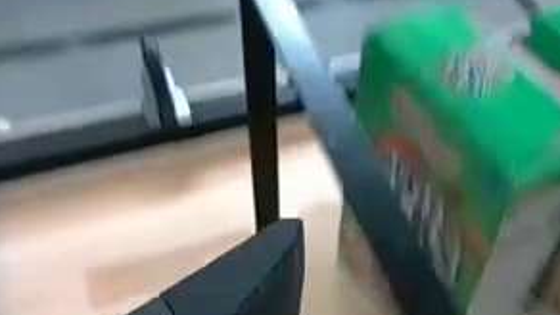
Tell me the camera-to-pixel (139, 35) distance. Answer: 1.915 m
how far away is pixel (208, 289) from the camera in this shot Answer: 0.079 m
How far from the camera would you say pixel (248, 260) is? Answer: 0.088 m
